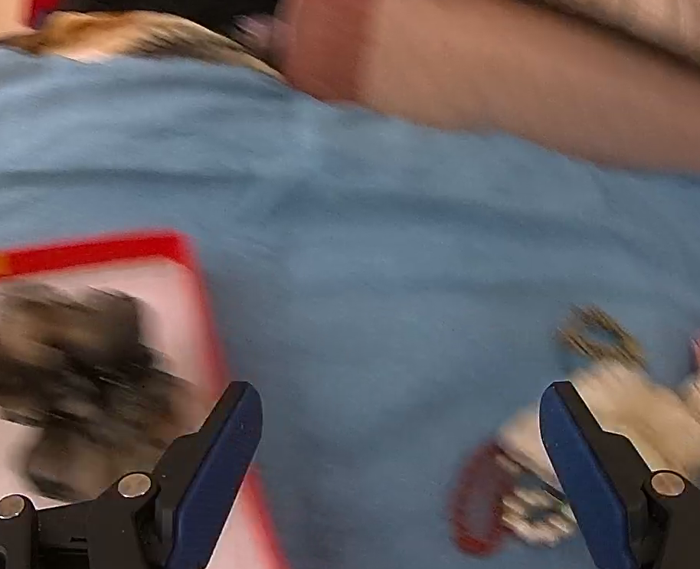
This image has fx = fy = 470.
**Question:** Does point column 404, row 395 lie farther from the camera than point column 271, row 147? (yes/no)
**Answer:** no

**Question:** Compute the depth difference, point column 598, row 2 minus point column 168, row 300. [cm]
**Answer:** 14.8 cm

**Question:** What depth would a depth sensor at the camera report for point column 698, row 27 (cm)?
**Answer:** 40.5 cm

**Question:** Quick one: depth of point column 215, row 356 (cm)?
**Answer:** 21.9 cm

